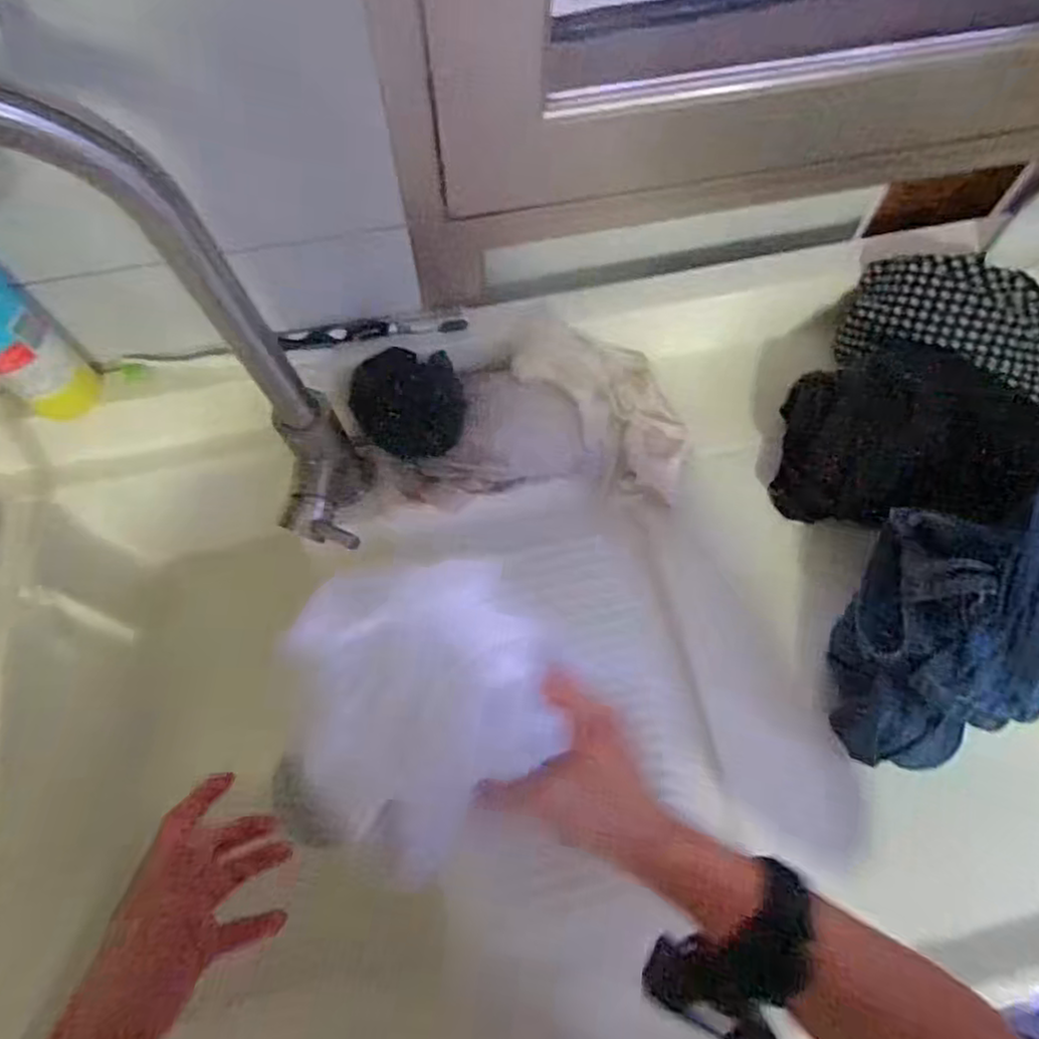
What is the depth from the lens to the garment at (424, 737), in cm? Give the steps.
Edges: (426, 564), (424, 877)
Physical size across the view: about 17.5 cm
Apparent size = sqrt((426 - 424)^2 + (877 - 564)^2) = 313 px
Focal length: about 690 px
Depth = focal length * physical size / apparent size = 690 * 17.5 / 313 = 38.6 cm
